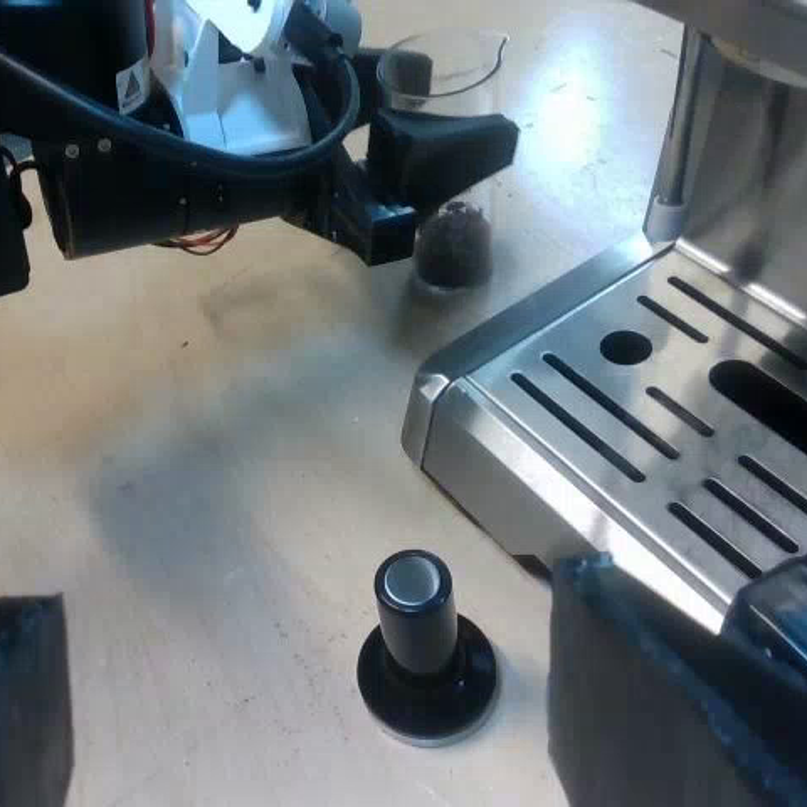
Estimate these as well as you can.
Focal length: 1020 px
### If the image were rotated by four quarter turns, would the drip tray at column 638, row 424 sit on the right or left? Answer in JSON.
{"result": "right"}

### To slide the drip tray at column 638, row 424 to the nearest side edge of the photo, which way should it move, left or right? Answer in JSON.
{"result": "right"}

